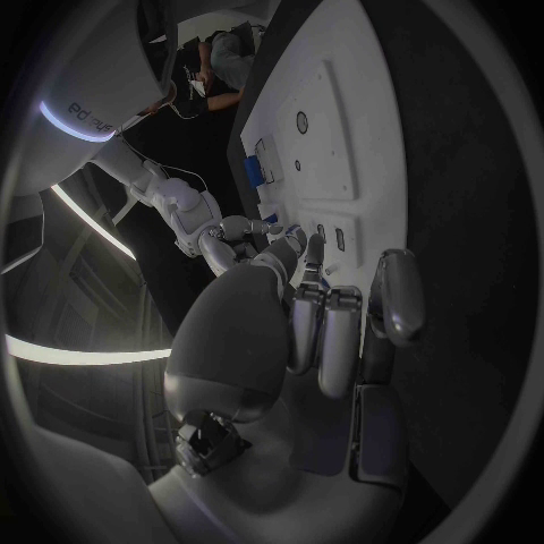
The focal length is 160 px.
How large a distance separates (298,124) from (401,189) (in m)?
0.130

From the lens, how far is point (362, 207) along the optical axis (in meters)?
0.135

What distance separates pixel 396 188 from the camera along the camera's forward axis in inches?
3.69

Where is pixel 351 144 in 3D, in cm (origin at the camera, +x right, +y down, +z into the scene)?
(7.1, -9.5, 11.2)

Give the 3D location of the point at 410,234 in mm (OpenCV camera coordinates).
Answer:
(117, -27, 99)

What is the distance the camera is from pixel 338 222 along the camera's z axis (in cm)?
16.6

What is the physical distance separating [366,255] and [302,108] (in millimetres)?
152

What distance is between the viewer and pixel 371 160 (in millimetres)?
103

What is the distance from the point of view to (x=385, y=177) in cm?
9.8

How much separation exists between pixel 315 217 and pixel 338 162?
3.18 inches

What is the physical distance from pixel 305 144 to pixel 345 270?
0.141 meters

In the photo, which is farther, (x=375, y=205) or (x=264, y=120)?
(x=264, y=120)

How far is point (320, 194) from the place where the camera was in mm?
176

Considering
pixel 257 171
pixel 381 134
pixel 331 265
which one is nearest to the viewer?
pixel 381 134

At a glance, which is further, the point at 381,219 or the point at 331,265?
the point at 331,265

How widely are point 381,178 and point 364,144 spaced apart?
0.028 m

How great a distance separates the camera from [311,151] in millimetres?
155

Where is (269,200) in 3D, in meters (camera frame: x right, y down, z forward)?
(-0.013, -0.141, 0.357)

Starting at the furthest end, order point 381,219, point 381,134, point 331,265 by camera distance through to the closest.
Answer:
point 331,265 → point 381,219 → point 381,134

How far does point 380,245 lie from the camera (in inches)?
5.16

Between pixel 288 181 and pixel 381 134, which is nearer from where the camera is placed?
pixel 381 134

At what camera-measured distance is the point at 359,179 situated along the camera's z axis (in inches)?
4.84

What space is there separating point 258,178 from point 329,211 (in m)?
0.207
